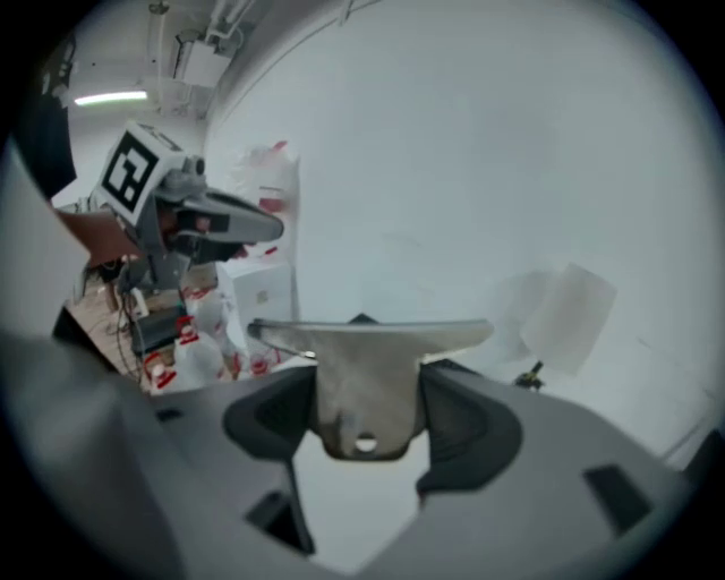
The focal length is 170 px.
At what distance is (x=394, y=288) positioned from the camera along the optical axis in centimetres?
50.8

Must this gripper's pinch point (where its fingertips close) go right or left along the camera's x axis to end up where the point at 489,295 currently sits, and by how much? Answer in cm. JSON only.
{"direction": "right", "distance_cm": 30.7}

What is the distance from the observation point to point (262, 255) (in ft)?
2.24

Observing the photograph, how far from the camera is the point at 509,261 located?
31.8cm

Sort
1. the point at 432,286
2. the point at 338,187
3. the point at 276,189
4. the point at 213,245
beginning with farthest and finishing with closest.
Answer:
the point at 276,189 → the point at 338,187 → the point at 432,286 → the point at 213,245

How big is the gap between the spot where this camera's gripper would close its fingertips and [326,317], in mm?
655

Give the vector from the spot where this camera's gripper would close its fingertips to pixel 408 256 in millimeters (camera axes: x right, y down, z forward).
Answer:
(124, -135, 352)

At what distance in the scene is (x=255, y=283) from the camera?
642mm

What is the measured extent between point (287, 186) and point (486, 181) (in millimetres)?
721

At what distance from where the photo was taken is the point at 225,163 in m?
0.46

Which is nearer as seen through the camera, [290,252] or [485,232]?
[485,232]

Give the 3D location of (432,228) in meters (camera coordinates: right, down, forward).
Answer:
(0.167, -0.146, 0.402)

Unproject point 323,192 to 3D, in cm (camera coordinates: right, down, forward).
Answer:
(-15.8, -34.8, 57.2)

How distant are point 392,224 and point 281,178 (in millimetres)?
522

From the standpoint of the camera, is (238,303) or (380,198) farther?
(238,303)

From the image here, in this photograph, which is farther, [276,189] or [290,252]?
[290,252]

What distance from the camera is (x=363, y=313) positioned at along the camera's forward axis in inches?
23.82

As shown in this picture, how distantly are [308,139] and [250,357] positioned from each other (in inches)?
39.19

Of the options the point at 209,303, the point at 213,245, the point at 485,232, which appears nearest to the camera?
the point at 213,245

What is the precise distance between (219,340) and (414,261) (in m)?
1.53

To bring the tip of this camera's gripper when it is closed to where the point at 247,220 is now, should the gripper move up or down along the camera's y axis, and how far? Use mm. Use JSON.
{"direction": "up", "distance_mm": 117}

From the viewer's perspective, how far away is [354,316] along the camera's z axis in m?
0.63

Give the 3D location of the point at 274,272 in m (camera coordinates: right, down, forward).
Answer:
(-0.408, -0.061, 0.705)

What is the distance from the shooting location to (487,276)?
13.94 inches

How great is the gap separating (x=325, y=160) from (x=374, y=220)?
1.041ft

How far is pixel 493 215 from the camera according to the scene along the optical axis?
0.31 meters

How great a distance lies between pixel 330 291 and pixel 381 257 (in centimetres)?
27.7
